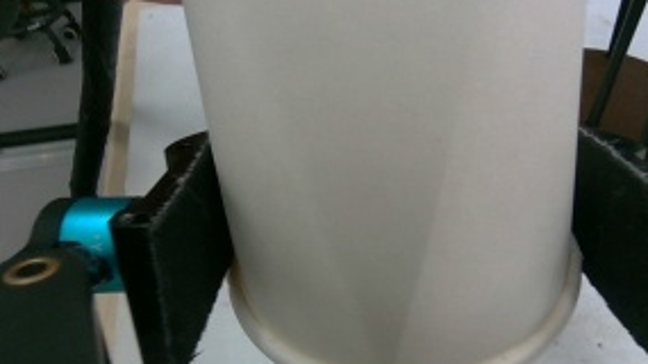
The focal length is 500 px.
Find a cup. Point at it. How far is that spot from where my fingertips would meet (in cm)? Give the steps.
Where the fingertips would meet: pixel (397, 217), depth ≈ 11.2 cm
Cup: pixel (389, 121), depth ≈ 6.8 cm
Ahead = object depth − fingertip depth = 6.8 − 11.2 = -4.4 cm
Right of the fingertips ≈ -0.5 cm
Down from the fingertips ≈ -1.6 cm
Straight-line distance = √(ahead² + right² + down²) = √((-4.4)² + (-0.5)² + (-1.6)²) = 4.7 cm
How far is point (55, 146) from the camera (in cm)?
127.0
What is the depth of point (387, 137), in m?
0.069
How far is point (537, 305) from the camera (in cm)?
8.9
